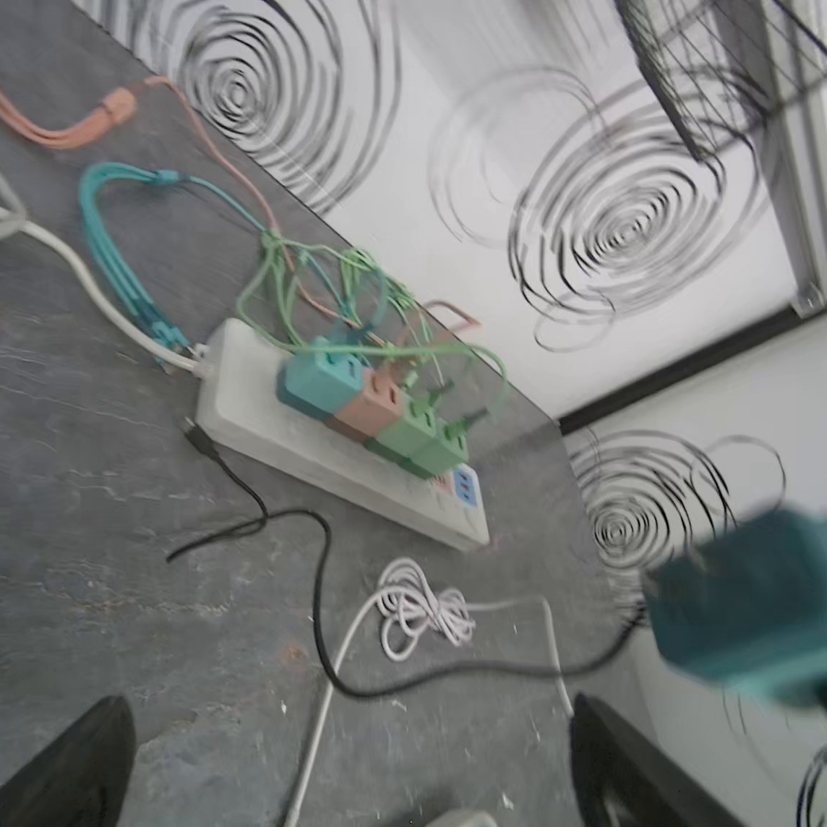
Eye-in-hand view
Operator: Suppose the left side of the image were blacked out. Would the long power strip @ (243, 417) be hidden?
Robot: Yes.
Operator: From the wrist camera's view, which side of the long power strip faces toward the gripper: left or right?
Robot: Right.
